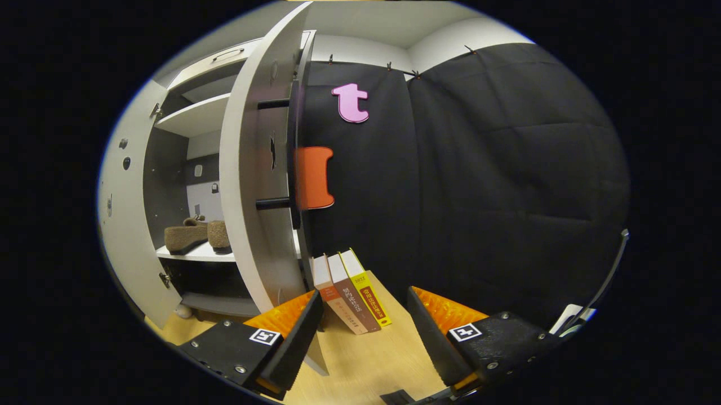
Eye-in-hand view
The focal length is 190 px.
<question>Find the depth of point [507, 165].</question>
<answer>54.7 centimeters</answer>
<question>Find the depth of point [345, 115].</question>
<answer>86.0 centimeters</answer>
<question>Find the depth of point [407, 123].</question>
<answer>96.2 centimeters</answer>
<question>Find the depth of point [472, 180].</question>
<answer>71.3 centimeters</answer>
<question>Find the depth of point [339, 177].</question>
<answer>88.6 centimeters</answer>
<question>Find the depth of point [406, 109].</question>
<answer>95.8 centimeters</answer>
